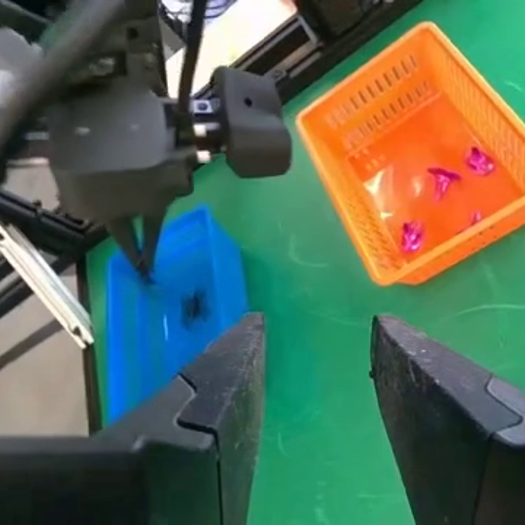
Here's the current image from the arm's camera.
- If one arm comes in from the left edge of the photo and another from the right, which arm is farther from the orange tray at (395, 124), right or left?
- Left
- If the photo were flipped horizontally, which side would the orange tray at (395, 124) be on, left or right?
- Left
